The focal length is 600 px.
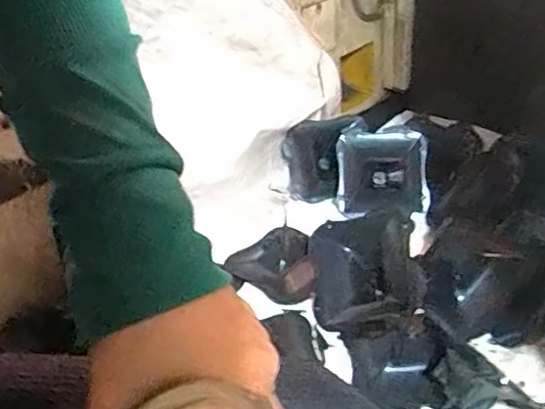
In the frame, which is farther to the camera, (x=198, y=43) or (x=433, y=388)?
(x=198, y=43)

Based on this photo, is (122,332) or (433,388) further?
(433,388)

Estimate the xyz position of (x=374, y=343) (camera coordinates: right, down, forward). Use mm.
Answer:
(155, 212, 943)

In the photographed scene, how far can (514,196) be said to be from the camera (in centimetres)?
122.5

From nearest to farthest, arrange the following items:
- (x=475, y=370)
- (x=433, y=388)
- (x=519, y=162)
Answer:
(x=475, y=370) < (x=433, y=388) < (x=519, y=162)

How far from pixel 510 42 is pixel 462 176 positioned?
1.250 feet

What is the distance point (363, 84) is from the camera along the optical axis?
5.267ft

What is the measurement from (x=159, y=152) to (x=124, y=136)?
0.019 metres

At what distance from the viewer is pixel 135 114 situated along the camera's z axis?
291mm

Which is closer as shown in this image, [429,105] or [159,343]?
[159,343]

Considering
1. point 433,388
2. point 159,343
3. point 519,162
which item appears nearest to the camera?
point 159,343

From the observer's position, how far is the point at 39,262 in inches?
37.58

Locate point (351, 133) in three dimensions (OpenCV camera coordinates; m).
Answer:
(0.169, -0.153, 1.285)

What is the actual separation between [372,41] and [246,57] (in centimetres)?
41.7

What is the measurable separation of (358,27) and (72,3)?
1.228 metres

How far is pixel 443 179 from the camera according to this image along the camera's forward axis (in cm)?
130.7

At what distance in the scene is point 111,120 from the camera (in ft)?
0.919

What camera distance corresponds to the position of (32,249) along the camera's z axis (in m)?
0.943

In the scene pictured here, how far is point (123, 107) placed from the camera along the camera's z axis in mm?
289

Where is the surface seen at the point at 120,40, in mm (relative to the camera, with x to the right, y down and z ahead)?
(-79, -86, 308)

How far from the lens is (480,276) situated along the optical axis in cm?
98.5

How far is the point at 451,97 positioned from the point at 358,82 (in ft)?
0.800

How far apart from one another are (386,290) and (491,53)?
29.53 inches
